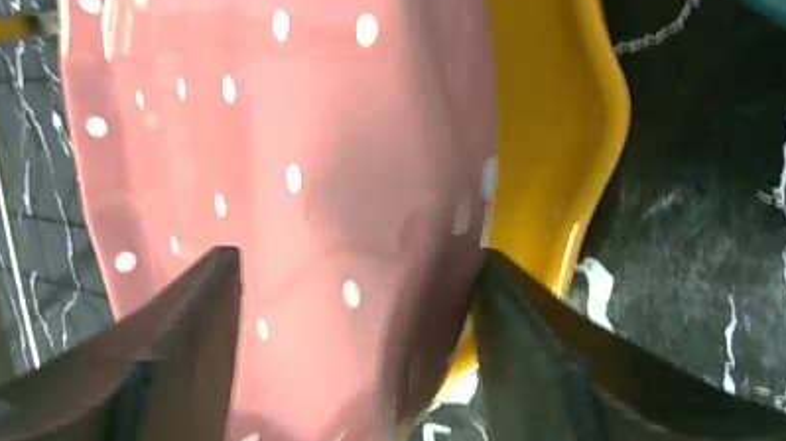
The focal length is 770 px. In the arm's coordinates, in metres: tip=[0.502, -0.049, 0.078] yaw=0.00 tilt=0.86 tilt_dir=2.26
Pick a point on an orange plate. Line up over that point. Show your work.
Orange plate: pixel (560, 79)
Where the gripper would land: (494, 196)
Gap right in the picture: about 0.017 m
Gap up in the picture: about 0.031 m
Picture right, in the arm's axes = (cos(yaw), sin(yaw)) = (cos(0.00), sin(0.00)) = (1.000, 0.000)
Picture up, in the arm's axes = (-sin(yaw), cos(yaw)) = (0.000, 1.000)
Move = gap right * picture right + gap up * picture up = 0.017 * (1.000, 0.000) + 0.031 * (0.000, 1.000) = (0.017, 0.031) m
Goal = tip + move = (0.502, -0.049) + (0.017, 0.031) = (0.519, -0.018) m
Length of the move = sqrt(0.017^2 + 0.031^2) = 0.035 m
Lined up to begin with (within 0.02 m)? 0.035 >= 0.02, so no
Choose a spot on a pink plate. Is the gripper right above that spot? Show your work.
Pink plate: pixel (280, 93)
Where the gripper would land: (494, 196)
Gap right in the picture: about -0.029 m
Gap up in the picture: about 0.030 m
Picture right, in the arm's axes = (cos(yaw), sin(yaw)) = (cos(0.00), sin(0.00)) = (1.000, 0.000)
Picture up, in the arm's axes = (-sin(yaw), cos(yaw)) = (0.000, 1.000)
Move = gap right * picture right + gap up * picture up = -0.029 * (1.000, 0.000) + 0.030 * (0.000, 1.000) = (-0.029, 0.030) m
Goal = tip + move = (0.502, -0.049) + (-0.029, 0.030) = (0.473, -0.019) m
Length of the move = sqrt((-0.029)^2 + 0.030^2) = 0.042 m
Lined up (within 0.02 m)? 0.042 >= 0.02, so no
